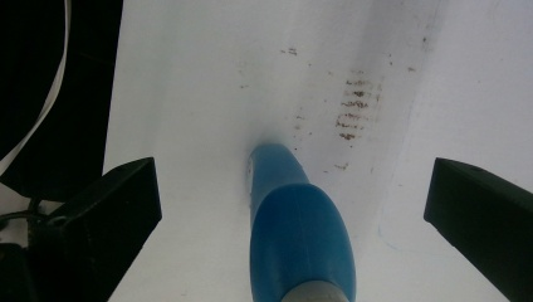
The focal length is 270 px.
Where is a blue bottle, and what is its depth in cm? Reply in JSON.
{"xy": [302, 267], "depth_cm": 11.8}
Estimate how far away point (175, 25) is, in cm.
25.4
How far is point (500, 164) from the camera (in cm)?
30.9
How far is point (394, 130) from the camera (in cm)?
29.1
